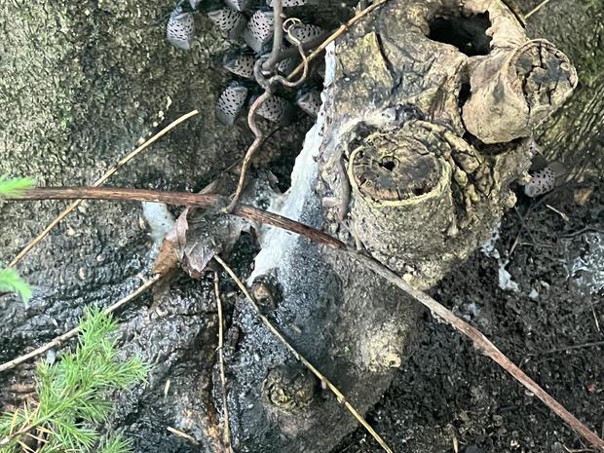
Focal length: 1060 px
Q1. Work out how long the cut branch stub located at [402, 194] is. Roughly is fine.
A1. 80 mm

Q2. How wide does the hand have to open to take the thin dead twig located at [178, 202]? Roughly is fine.
A2. 7 mm

Q3. The cut branch stub located at [402, 194] width? Roughly is fine.
A3. 53 mm

Q4. Hey, which is nearer the camera, the thin dead twig located at [178, 202] or the cut branch stub located at [402, 194]?
A4. the cut branch stub

Q5. Could you work out the distance between the thin dead twig located at [178, 202] and the cut branch stub located at [402, 194]? Roughly is fine.
A5. 163 mm

